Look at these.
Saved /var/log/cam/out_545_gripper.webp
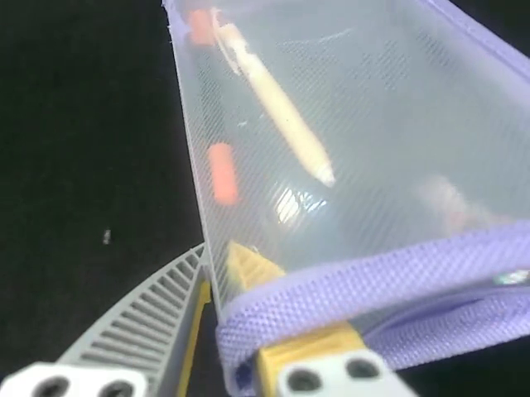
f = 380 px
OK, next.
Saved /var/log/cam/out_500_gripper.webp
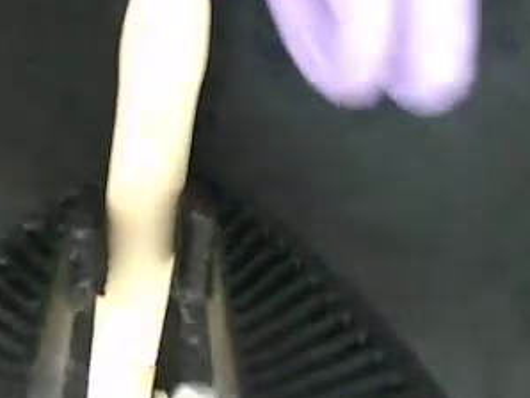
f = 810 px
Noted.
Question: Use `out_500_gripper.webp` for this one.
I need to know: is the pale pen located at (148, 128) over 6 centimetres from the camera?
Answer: Yes.

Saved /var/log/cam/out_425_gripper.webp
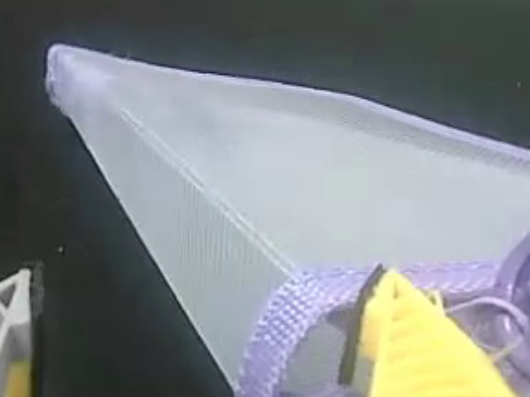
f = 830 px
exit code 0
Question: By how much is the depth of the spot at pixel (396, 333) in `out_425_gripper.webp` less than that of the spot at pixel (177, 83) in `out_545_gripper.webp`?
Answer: 9.4 centimetres.

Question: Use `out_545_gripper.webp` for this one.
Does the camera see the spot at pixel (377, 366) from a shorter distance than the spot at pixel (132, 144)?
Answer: Yes.

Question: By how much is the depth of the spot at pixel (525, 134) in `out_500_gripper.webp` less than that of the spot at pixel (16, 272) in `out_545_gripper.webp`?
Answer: 9.3 centimetres.

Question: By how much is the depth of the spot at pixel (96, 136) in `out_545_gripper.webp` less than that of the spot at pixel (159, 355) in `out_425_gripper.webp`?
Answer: 3.8 centimetres.

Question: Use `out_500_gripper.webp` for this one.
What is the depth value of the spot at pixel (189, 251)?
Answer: 12.2 centimetres.

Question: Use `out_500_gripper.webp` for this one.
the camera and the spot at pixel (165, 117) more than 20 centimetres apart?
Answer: No.

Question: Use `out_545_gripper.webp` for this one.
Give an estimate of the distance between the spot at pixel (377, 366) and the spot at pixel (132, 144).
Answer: 19.2 centimetres.

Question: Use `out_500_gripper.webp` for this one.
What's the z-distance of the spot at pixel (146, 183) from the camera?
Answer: 11.9 centimetres.

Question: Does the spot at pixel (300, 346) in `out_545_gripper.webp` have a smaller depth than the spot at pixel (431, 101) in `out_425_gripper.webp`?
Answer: Yes.

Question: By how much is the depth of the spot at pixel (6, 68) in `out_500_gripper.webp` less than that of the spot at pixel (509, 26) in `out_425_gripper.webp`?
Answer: 33.4 centimetres.

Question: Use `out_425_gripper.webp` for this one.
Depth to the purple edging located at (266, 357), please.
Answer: 14.5 centimetres.

